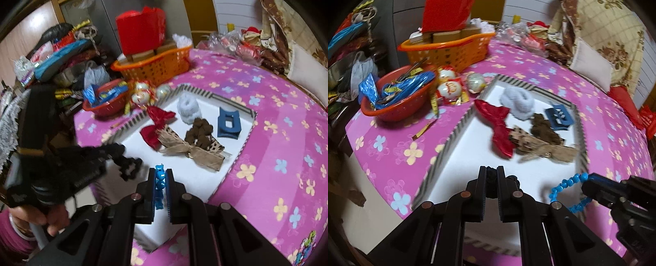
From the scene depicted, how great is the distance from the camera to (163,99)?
315 millimetres

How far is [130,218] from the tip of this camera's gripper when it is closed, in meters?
0.075

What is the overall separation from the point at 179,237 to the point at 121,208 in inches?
5.73

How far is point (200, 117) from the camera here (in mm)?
265

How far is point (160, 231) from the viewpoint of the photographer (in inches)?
6.17

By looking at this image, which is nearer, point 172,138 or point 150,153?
point 172,138

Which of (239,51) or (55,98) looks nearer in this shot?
(239,51)

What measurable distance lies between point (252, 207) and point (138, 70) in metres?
0.456

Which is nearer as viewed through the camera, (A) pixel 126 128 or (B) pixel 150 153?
(B) pixel 150 153

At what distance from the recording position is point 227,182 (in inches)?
7.12

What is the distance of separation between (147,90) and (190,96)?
14.8 cm

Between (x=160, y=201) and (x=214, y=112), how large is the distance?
0.829 feet

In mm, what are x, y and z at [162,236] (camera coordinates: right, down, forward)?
(6, 148, 151)

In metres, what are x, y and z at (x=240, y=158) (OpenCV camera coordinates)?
(0.154, 0.034, 0.199)

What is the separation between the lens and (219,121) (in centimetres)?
22.7

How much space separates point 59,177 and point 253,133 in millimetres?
330

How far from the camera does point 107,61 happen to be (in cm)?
86.5

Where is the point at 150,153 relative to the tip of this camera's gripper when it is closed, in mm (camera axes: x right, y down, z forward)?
(-18, -8, 125)

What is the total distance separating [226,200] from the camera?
0.163 m

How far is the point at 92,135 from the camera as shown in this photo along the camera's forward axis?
0.346m

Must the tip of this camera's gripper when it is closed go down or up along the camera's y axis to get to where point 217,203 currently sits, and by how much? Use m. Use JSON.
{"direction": "down", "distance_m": 0.065}

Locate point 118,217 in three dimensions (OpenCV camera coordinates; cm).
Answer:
(-2.1, 4.1, 5.5)

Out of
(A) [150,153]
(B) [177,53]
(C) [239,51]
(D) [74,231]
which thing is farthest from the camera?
(C) [239,51]

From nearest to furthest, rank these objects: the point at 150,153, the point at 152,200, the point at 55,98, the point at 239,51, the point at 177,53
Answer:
the point at 152,200 < the point at 150,153 < the point at 177,53 < the point at 239,51 < the point at 55,98

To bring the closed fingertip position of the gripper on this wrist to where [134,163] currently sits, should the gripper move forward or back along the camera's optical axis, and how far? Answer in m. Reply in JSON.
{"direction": "forward", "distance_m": 0.076}

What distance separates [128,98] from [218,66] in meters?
0.441

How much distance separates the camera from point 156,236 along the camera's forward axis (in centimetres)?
15.2
